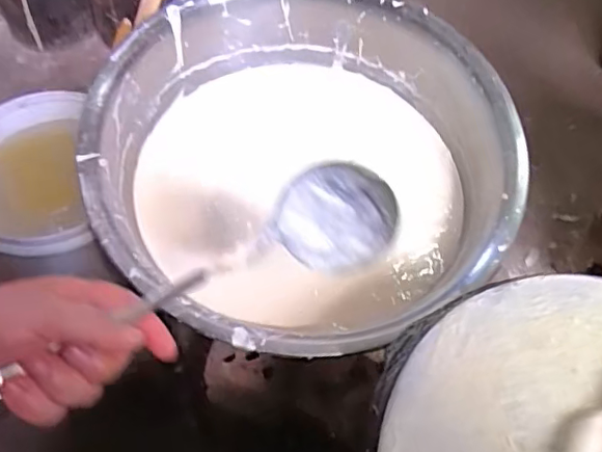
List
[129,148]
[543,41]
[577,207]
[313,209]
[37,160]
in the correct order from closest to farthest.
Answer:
[313,209], [129,148], [37,160], [577,207], [543,41]

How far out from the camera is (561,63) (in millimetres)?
2009

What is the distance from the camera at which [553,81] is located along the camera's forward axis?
6.513 ft

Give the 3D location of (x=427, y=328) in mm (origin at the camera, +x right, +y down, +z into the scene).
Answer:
(110, 89, 521)

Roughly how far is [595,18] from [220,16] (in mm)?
1665

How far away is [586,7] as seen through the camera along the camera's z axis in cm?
201.6

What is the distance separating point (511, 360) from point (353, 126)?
61.1 cm

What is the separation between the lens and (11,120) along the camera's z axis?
895mm

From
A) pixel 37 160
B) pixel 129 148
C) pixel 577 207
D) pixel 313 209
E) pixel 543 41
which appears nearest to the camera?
pixel 313 209

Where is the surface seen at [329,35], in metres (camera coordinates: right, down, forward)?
(0.046, -0.304, 0.921)

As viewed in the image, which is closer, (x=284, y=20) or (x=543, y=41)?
(x=284, y=20)

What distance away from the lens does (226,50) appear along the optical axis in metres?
0.920

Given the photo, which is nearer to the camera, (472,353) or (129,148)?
(472,353)

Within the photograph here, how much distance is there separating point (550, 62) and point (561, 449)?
73.12 inches

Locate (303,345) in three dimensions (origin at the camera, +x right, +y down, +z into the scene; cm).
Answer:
(0.3, 12.5, 62.8)

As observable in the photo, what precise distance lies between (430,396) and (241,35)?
0.645 meters

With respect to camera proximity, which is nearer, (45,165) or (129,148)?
(129,148)

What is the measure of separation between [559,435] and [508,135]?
1.385 ft

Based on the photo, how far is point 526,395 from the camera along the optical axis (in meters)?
0.474

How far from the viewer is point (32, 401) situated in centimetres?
33.1

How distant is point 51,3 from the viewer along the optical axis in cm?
166.2

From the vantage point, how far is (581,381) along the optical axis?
18.98 inches

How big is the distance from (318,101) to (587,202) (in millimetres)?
1044
